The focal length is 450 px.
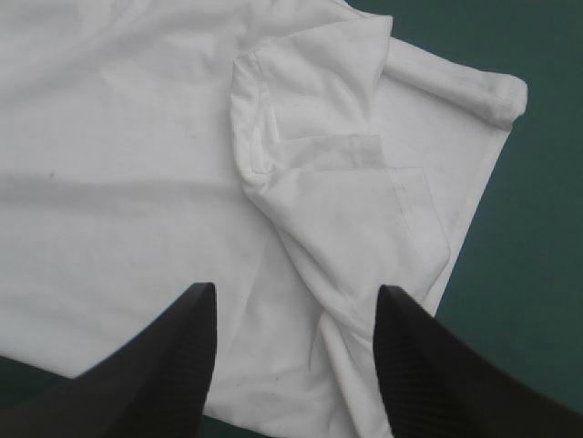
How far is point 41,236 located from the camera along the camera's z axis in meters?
0.338

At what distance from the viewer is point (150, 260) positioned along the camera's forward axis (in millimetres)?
329

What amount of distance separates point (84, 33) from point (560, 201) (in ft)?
1.194

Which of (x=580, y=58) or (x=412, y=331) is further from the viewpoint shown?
(x=580, y=58)

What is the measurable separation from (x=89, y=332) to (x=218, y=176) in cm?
14.7

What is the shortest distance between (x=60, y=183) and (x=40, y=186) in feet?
0.050

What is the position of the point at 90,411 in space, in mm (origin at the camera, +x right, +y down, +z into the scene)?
(-28, 30, 64)

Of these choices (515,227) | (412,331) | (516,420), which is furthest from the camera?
(515,227)

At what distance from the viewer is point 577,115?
0.311 meters

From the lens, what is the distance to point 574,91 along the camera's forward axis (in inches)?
12.30

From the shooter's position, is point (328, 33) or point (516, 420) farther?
point (328, 33)

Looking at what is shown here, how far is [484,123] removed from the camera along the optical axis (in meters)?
0.315

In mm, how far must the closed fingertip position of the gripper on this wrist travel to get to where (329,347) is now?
200

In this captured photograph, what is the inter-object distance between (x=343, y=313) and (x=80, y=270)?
19.5 centimetres

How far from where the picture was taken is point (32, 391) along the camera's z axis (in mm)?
336

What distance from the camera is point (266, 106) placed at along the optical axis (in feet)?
1.088

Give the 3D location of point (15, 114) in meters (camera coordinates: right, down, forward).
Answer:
(-0.206, -0.062, 0.342)

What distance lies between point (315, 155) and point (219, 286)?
11.7 centimetres

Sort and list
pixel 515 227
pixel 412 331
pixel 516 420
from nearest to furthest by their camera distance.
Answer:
1. pixel 516 420
2. pixel 412 331
3. pixel 515 227

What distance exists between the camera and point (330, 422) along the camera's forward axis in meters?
0.314

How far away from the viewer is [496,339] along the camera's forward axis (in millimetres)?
307

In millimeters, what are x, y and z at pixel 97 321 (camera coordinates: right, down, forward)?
(-140, 90, 330)

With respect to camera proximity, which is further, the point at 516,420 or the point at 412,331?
the point at 412,331

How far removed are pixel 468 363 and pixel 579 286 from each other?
0.276 meters

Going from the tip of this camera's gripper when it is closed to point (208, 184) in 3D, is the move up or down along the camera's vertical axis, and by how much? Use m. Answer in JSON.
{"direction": "up", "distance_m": 0.042}

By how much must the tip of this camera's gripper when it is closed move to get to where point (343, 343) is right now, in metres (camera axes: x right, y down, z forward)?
(0.036, 0.069, 0.190)

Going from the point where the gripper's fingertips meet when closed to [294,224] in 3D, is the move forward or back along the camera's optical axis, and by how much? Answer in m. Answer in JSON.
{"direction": "forward", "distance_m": 0.200}
